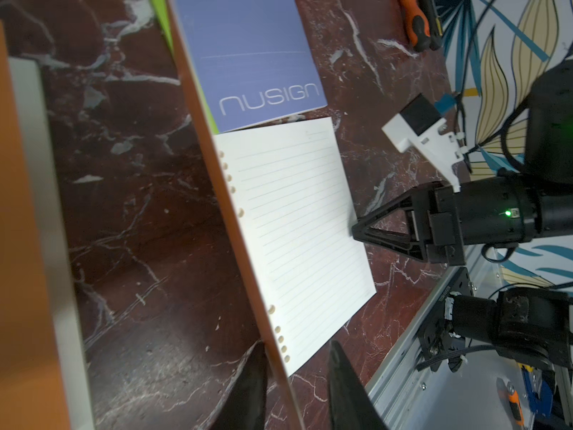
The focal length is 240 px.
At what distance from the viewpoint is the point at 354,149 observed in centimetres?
30.6

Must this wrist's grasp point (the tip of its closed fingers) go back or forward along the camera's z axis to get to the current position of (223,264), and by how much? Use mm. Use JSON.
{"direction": "forward", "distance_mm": 105}

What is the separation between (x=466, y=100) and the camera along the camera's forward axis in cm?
54.4

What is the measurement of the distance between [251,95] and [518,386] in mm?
917

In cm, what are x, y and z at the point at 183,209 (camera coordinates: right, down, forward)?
(-7.8, -0.4, 18.6)

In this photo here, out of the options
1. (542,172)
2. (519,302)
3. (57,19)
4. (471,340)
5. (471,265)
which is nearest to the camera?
(57,19)

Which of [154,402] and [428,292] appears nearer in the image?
[154,402]

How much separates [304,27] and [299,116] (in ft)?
0.334

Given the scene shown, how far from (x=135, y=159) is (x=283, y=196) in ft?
0.402

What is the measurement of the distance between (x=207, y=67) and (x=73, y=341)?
0.658 ft

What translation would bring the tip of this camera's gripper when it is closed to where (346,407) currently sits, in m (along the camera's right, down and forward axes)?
(0.013, 0.001, -0.028)

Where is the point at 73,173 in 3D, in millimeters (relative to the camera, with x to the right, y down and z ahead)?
(-130, -24, 152)

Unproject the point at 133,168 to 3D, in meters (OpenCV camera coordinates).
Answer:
(-0.105, -0.030, 0.169)

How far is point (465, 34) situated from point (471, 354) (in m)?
0.626

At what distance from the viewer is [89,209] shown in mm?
155

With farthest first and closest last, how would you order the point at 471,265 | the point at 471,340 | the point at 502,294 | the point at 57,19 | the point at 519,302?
1. the point at 471,265
2. the point at 471,340
3. the point at 502,294
4. the point at 519,302
5. the point at 57,19

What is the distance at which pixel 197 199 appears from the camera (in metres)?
0.193

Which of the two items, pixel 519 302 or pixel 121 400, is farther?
pixel 519 302

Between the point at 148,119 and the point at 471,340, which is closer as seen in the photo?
the point at 148,119

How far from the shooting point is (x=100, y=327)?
154 mm

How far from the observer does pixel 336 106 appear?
0.292 m

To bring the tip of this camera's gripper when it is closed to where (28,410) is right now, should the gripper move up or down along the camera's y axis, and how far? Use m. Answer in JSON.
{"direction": "down", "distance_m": 0.036}

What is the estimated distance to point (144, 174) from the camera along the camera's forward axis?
0.173 m

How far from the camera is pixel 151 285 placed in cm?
17.1

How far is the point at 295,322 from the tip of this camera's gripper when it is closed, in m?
0.148

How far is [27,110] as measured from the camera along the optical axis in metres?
0.142

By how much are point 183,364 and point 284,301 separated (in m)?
0.092
